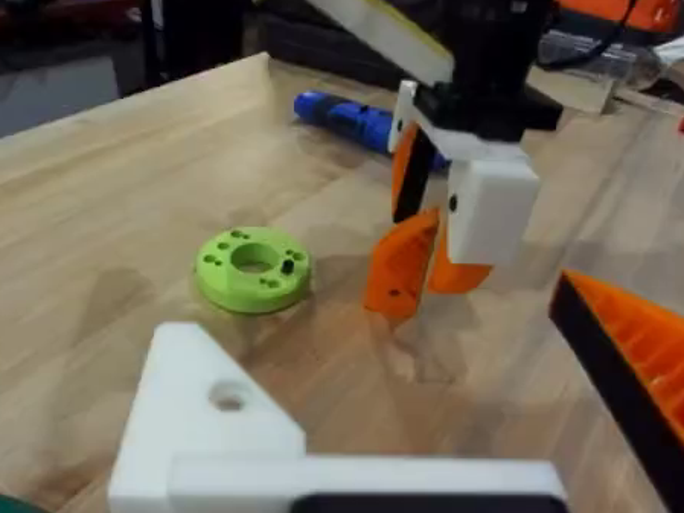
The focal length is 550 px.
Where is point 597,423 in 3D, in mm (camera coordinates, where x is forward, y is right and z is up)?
(369, 164, -108)

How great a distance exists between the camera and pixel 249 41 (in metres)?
2.549

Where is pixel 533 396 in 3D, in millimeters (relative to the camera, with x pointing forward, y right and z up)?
(380, 127, -94)

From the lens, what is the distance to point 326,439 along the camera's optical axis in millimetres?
333

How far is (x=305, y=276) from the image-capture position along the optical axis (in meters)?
0.425

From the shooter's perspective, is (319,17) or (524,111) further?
(319,17)

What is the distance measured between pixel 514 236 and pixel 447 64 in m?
0.100

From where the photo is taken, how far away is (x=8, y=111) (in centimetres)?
140.6

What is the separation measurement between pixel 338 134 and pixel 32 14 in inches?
42.67

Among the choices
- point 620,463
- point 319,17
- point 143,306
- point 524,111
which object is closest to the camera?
point 524,111

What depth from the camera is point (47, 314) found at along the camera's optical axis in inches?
15.15

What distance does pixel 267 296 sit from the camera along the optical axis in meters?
0.400

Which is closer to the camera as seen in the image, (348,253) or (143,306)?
(143,306)

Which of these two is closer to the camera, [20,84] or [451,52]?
[451,52]

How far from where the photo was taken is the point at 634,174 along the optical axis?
666 millimetres

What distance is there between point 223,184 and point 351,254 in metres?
0.161

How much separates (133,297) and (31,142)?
0.951ft

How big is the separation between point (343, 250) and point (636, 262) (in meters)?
0.267

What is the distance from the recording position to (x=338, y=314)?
42.1cm

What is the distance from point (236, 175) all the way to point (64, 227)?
176 mm

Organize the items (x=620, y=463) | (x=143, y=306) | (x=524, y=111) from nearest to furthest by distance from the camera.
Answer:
1. (x=524, y=111)
2. (x=620, y=463)
3. (x=143, y=306)

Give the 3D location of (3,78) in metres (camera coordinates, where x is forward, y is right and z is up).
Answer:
(1.368, -0.867, 0.457)

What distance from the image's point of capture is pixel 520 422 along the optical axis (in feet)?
1.188
